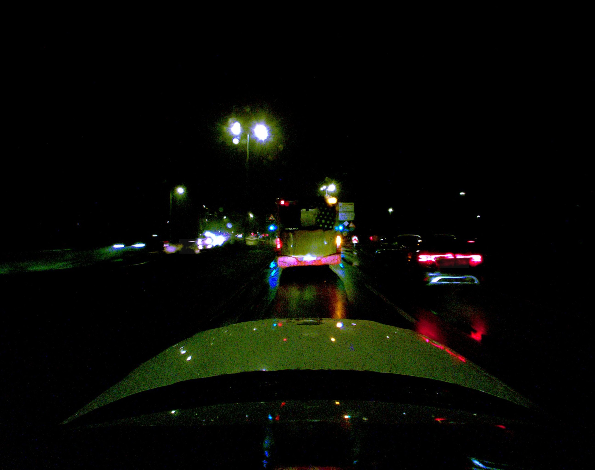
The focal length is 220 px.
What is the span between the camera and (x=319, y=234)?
823 centimetres

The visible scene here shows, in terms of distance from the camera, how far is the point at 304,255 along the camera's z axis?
8.25 meters

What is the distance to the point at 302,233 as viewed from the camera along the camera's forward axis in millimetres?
8211

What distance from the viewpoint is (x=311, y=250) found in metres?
8.23

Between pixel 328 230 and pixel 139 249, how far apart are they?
16.6 m

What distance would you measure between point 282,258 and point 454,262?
5.25m

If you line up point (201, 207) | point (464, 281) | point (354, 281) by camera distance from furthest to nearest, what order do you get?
1. point (201, 207)
2. point (354, 281)
3. point (464, 281)

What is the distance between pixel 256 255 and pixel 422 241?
1086 cm

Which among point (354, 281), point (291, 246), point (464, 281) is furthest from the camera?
point (291, 246)

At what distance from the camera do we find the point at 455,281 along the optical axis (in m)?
5.18

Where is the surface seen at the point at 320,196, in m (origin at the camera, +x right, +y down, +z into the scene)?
(0.69, -1.38, 8.31)

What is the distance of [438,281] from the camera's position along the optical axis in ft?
17.4

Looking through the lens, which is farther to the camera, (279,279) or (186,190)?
(186,190)

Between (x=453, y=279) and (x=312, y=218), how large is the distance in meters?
4.64

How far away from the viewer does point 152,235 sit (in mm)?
33731

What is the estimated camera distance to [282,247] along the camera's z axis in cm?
822

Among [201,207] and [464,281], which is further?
[201,207]

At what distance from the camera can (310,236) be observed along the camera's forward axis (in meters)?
8.21

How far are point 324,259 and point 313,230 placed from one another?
45.3 inches

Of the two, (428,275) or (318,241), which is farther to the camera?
(318,241)

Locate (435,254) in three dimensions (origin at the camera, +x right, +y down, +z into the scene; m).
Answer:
(3.25, 0.50, 5.43)

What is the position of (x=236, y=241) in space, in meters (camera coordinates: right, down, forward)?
(-4.21, 0.48, 14.42)

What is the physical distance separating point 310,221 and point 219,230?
357 centimetres
